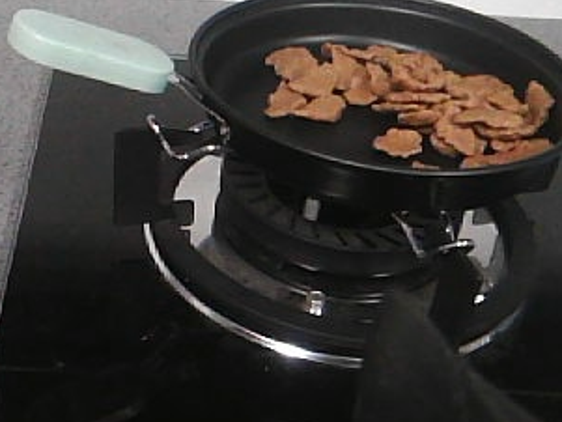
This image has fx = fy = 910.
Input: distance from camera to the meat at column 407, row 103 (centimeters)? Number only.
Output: 40.3
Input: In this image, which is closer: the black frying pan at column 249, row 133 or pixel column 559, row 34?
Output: black frying pan at column 249, row 133
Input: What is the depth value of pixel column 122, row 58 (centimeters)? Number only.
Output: 33.3
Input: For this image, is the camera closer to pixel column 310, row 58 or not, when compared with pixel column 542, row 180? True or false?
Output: false
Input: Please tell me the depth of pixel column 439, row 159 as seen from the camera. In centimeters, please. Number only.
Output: 38.5
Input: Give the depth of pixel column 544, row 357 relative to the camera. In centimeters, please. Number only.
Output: 39.5
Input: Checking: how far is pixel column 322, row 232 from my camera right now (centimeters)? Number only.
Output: 38.6
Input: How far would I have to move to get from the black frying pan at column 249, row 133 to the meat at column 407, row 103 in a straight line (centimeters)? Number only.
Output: 9.0
